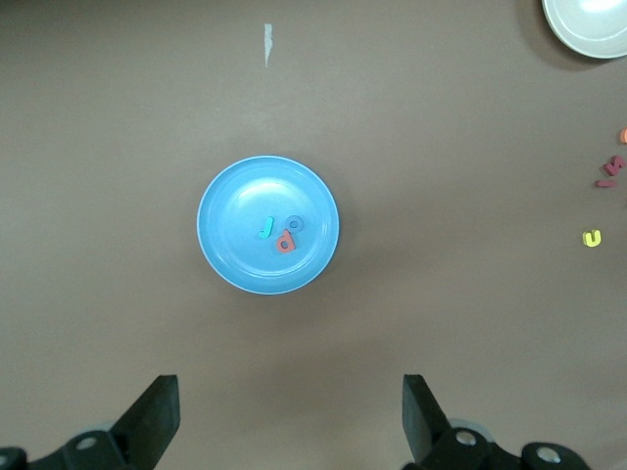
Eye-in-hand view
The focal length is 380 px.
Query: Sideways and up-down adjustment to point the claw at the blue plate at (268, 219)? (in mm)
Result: left: 59, up: 56
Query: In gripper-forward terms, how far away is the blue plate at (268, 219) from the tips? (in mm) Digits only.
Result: 388
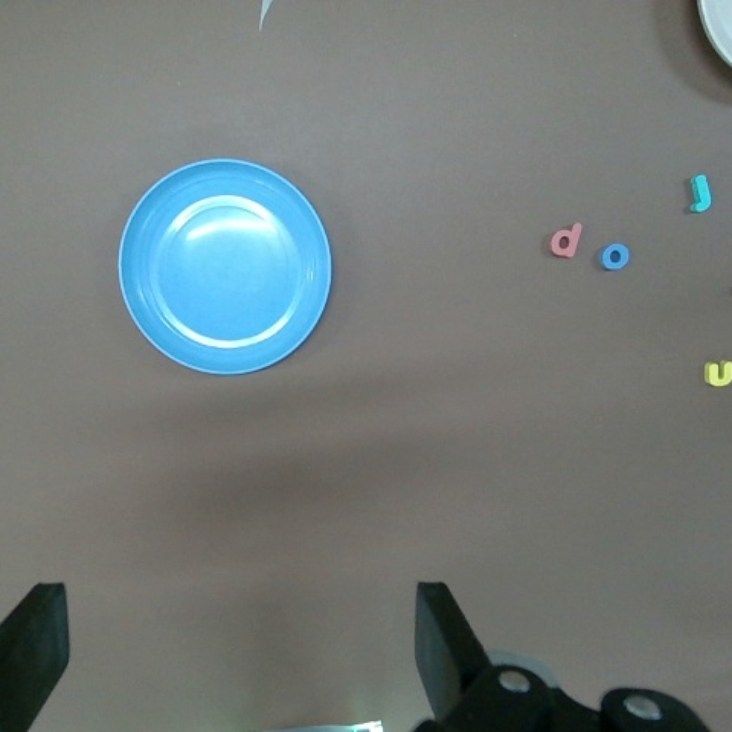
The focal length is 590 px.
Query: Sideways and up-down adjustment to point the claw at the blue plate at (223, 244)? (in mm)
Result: left: 45, up: 148
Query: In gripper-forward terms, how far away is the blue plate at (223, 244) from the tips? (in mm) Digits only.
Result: 413
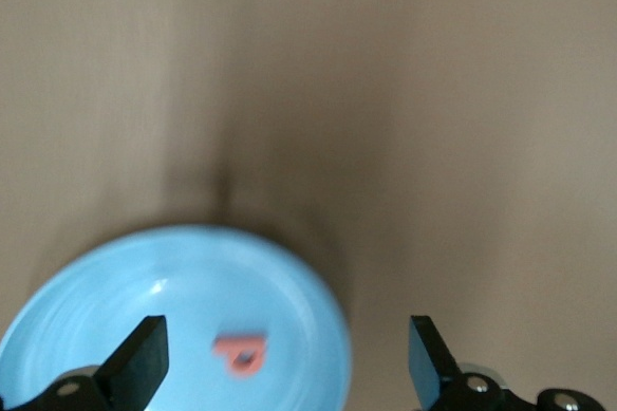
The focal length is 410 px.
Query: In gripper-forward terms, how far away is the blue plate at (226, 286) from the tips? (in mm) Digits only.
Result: 84
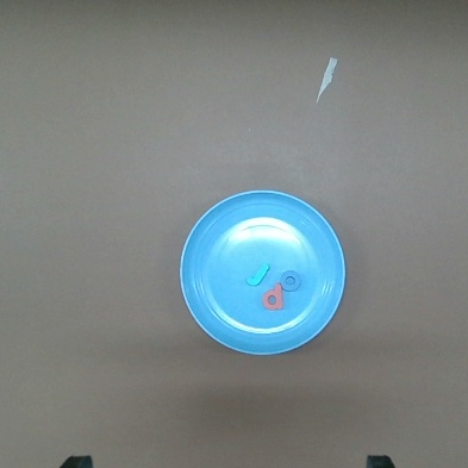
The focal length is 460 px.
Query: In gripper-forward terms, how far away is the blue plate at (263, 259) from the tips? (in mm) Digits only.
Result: 414
